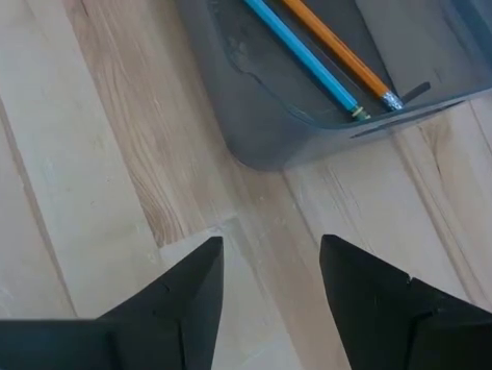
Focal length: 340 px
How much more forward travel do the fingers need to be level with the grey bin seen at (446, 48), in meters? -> 0.108 m more.
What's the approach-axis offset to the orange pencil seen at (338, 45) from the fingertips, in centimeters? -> About 14.0 cm.
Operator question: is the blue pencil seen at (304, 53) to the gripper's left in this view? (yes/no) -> No.
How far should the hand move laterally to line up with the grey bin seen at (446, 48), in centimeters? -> 10.4 cm to the right, more or less.
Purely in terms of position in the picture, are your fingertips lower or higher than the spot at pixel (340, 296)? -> The fingertips are higher in the picture.
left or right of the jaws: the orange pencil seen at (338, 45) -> Going by the photo, right.
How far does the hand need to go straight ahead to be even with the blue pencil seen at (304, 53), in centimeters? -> Around 13.1 cm forward.
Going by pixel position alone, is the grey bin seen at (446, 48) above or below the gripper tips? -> The grey bin seen at (446, 48) appears above the gripper tips in the photo.
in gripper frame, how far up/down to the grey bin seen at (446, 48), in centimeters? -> Shift 6.3 cm up.
